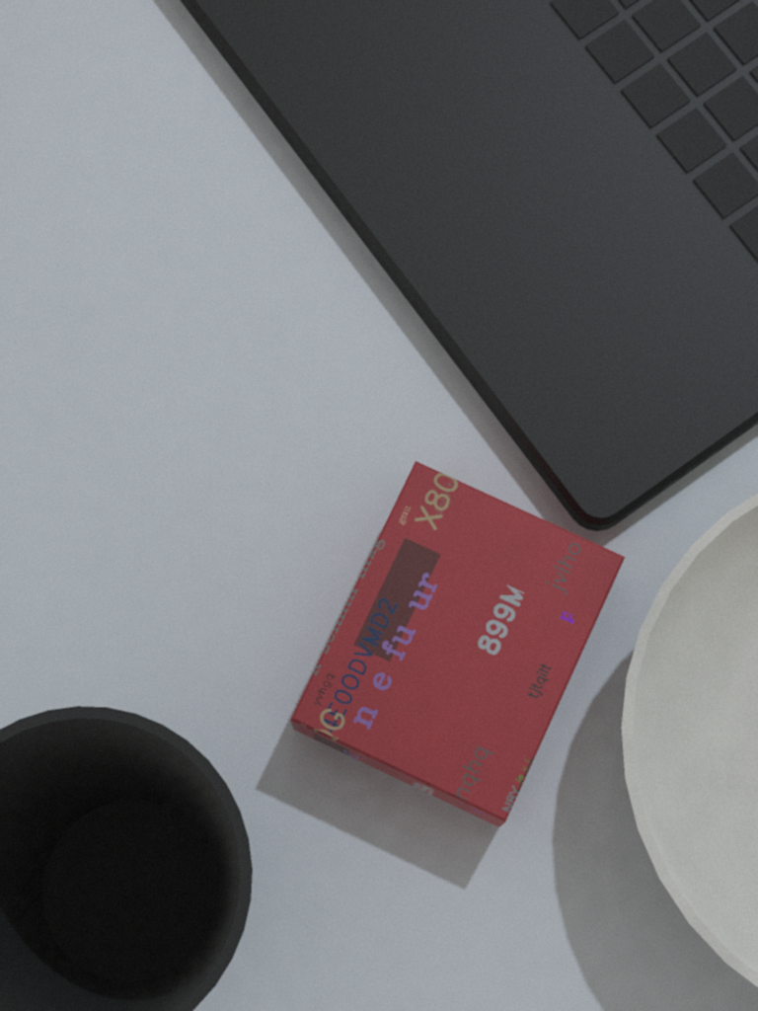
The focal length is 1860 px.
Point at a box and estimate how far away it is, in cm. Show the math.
Position in the image: (457, 644)
Opposite edges: (394, 777), (520, 509)
Span in pixels = √((520 − 394)² + (777 − 509)²) = 296 px
Actual span ≈ 8.7 cm
Depth = focal length × actual span / span in pixels = 1860 × 8.7 / 296 = 54.7 cm
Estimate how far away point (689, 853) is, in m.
0.54
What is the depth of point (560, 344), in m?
0.58
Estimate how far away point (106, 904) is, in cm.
54.8
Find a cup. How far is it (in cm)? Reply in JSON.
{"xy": [114, 865], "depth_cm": 55.1}
